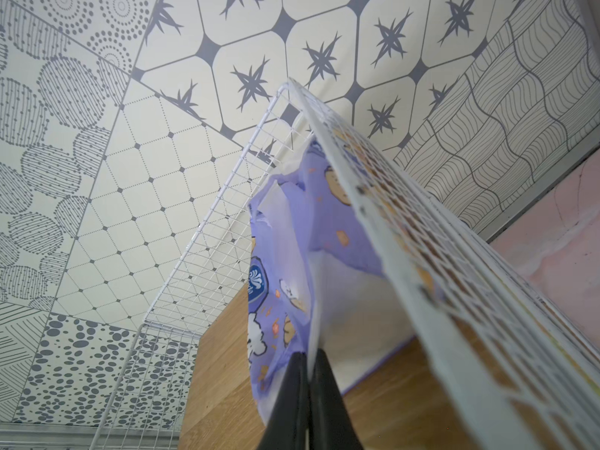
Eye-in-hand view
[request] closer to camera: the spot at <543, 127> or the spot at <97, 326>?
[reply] Going with the spot at <543, 127>.
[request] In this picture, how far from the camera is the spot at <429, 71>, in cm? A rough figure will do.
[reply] Roughly 33 cm.
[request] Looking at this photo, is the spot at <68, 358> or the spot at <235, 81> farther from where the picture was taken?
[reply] The spot at <68, 358> is more distant.
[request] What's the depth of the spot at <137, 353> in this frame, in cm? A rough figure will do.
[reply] Somewhere near 53 cm.
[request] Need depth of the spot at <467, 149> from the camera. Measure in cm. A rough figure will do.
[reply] I'd estimate 40 cm.
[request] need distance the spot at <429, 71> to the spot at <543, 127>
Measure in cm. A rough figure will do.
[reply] Straight line: 24 cm.
